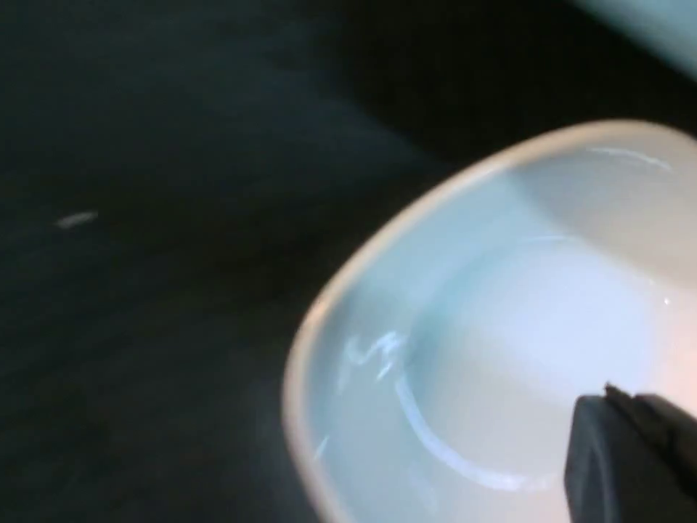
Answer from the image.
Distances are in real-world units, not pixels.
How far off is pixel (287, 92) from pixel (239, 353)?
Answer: 6.9 centimetres
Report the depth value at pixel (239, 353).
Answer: 17.7 centimetres
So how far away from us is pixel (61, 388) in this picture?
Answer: 17.7 centimetres
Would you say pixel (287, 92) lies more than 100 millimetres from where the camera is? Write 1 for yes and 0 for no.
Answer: 1
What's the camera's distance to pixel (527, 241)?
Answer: 16.3 centimetres
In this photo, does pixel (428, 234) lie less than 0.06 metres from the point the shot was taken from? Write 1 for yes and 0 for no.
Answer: 0
